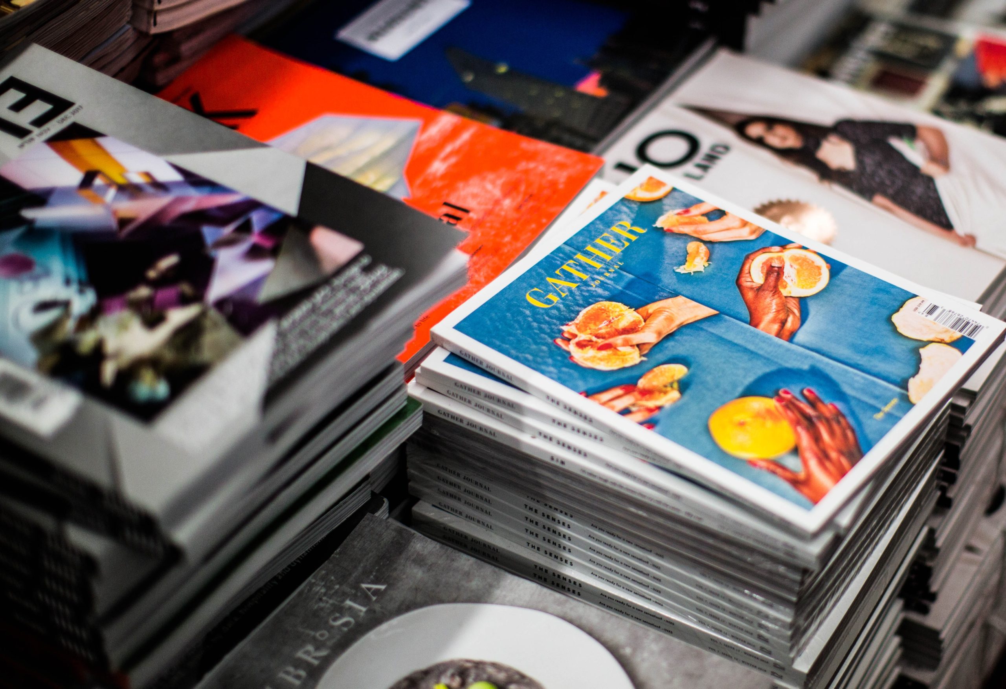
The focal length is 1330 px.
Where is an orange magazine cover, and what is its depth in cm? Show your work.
Pixel: (394, 154)
Edge pixels: (192, 67), (551, 220)
Apparent span = √((551 − 192)² + (220 − 67)²) = 390 px
True span ≈ 21.0 cm
Distance from the camera = focal length × true span ÷ apparent span = 1330 × 21.0 ÷ 390 = 71.6 cm
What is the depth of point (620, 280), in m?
0.60
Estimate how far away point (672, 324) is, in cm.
58.0
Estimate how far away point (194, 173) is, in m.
0.55
